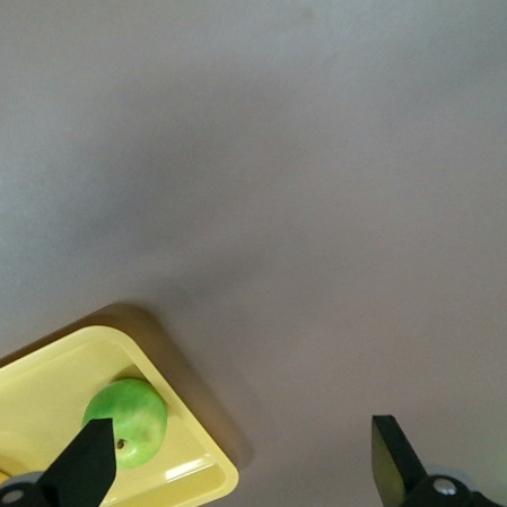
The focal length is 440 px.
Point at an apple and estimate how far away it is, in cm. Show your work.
Position in the image: (128, 421)
Endpoints: (102, 388), (156, 452)
Apparent size = √((156 - 102)² + (452 - 388)²) = 84 px
Real size ≈ 8.2 cm
Depth = focal length × real size / apparent size = 440 × 8.2 / 84 = 43.0 cm
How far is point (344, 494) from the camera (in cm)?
56.5
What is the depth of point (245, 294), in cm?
42.4
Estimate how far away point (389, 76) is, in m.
0.342
